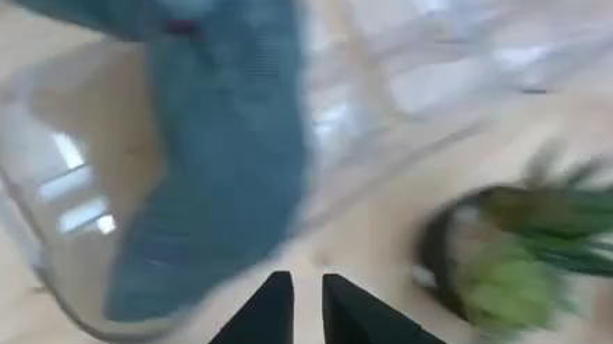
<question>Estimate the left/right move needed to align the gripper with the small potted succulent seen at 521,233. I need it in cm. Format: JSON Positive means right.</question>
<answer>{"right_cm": 15.7}</answer>
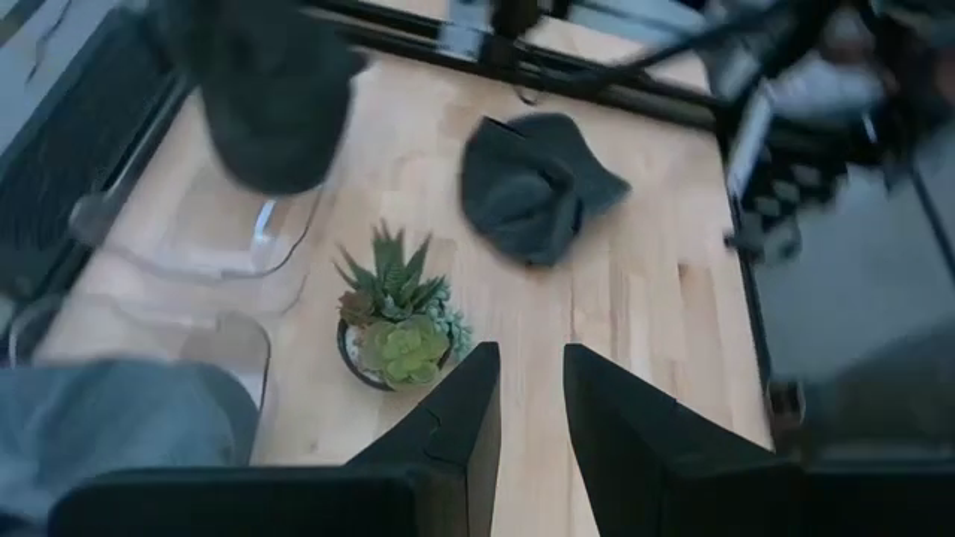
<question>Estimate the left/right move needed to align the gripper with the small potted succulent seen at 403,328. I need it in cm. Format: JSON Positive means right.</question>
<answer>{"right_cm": -7.8}</answer>
